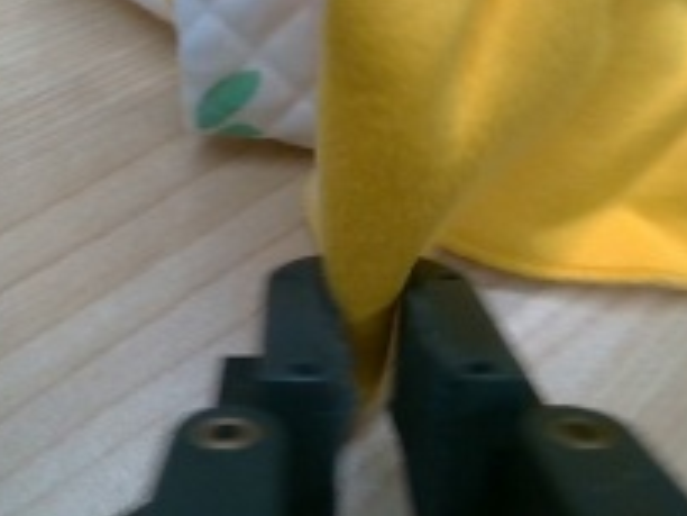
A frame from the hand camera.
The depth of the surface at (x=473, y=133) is 8.6cm.
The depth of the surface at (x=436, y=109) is 8.0cm.
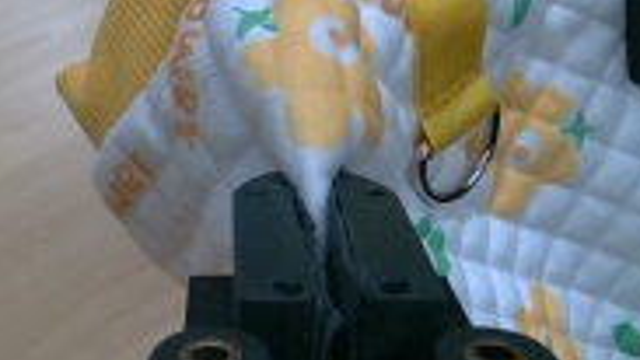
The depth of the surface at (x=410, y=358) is 7.7cm.
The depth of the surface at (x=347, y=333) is 8.2cm.
